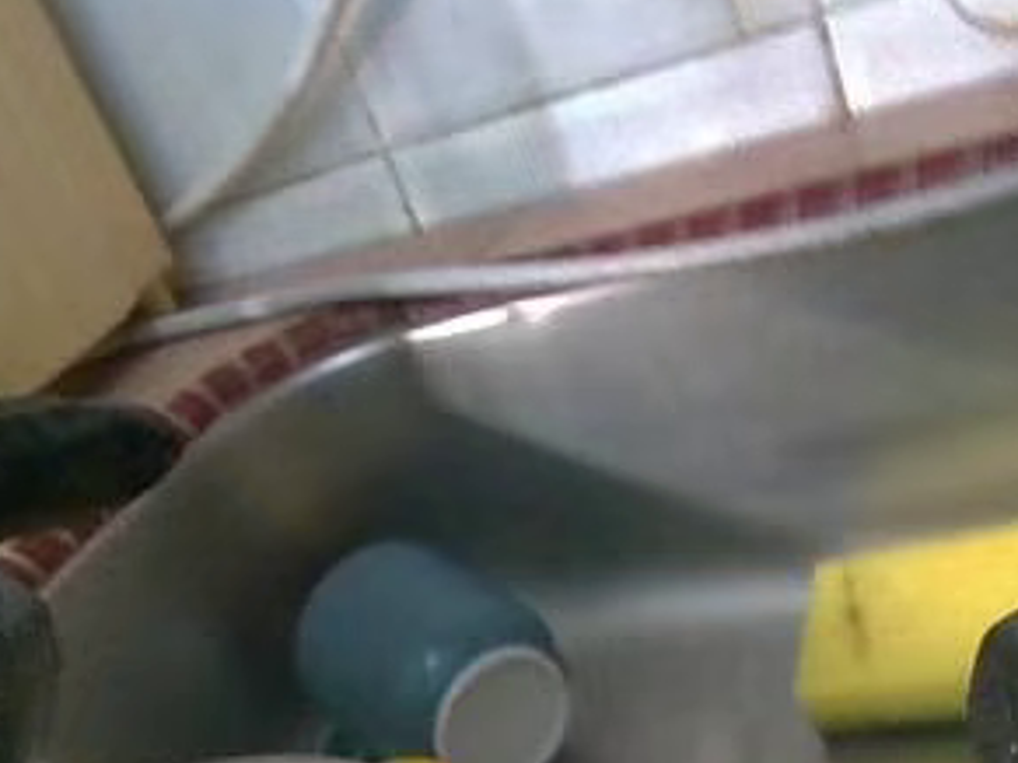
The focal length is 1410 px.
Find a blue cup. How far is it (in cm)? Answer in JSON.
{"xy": [421, 659], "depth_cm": 50.1}
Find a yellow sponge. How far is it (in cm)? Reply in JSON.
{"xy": [904, 614], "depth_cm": 47.3}
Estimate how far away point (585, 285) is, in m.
0.504
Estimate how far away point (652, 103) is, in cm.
54.8
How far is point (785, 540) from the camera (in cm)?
52.6
